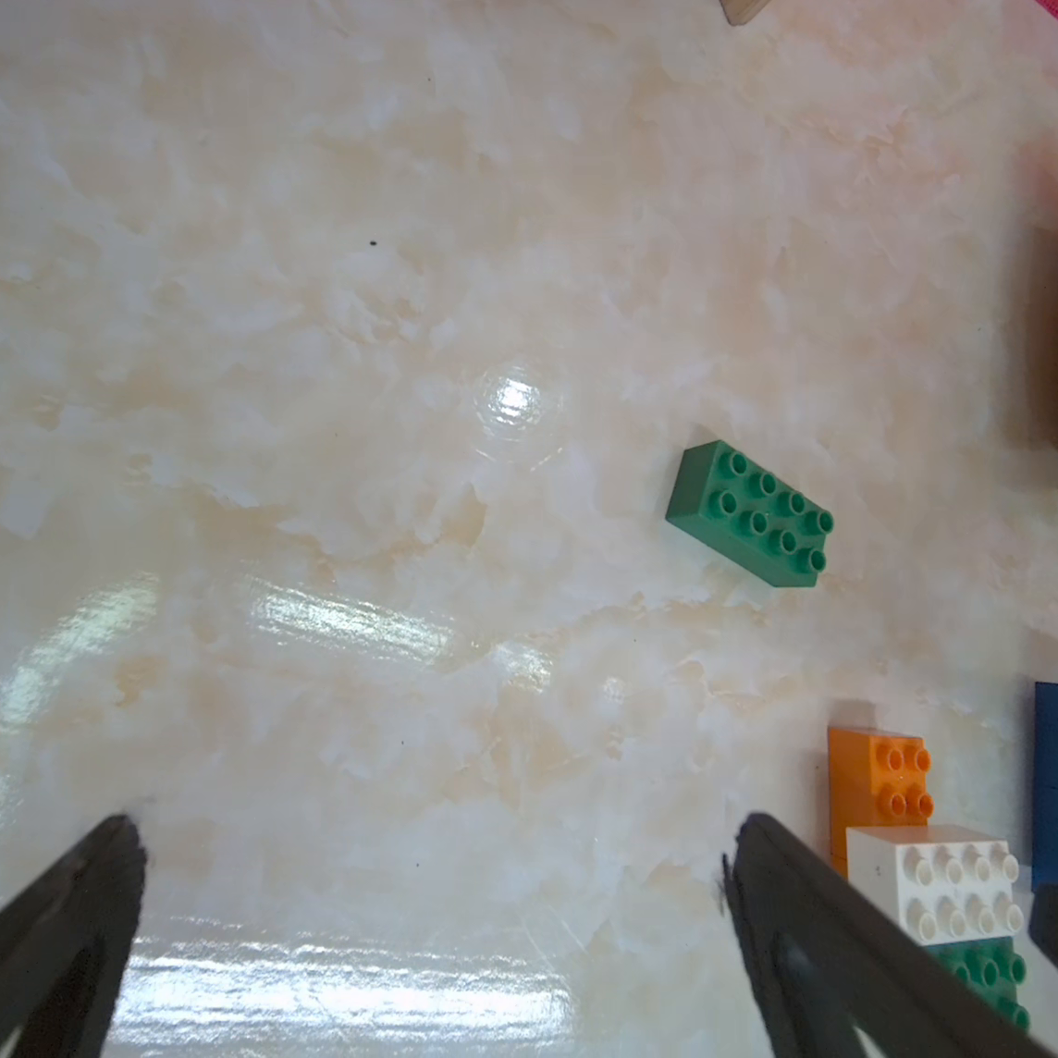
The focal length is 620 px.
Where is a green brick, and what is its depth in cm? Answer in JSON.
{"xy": [741, 512], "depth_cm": 24.5}
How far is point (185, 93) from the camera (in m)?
0.208
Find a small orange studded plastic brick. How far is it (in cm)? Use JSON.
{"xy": [882, 763], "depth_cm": 24.8}
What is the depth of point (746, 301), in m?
0.288
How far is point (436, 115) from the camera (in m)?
0.242
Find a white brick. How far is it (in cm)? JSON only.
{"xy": [938, 875], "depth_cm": 22.1}
